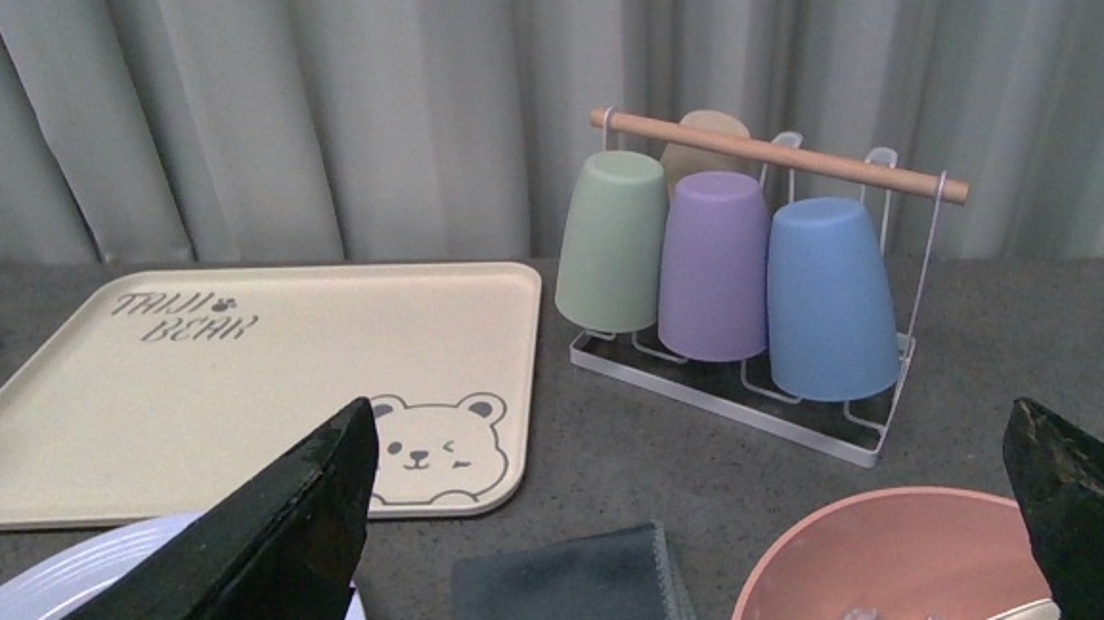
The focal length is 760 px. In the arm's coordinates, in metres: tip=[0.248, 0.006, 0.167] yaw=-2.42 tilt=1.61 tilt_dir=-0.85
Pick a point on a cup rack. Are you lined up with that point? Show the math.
Cup rack: pixel (840, 167)
Going straight down, the gripper lands: below the picture
Error right in the picture ≈ 0.127 m
Error up in the picture ≈ 0.361 m
Picture right, in the arm's axes = (cos(yaw), sin(yaw)) = (cos(-2.42), sin(-2.42)) = (-0.751, -0.661)
Picture up, in the arm's axes = (-sin(yaw), cos(yaw)) = (0.661, -0.751)
Move = error right × picture right + error up × picture up = 0.127 × (-0.751, -0.661) + 0.361 × (0.661, -0.751) = (0.143, -0.355) m
Target = tip + move = (0.248, 0.006) + (0.143, -0.355) = (0.391, -0.349) m
Distance to move = √(0.143² + (-0.355)²) = 0.383 m
Lined up (within 0.02 m)? 0.383 ≥ 0.02, so no
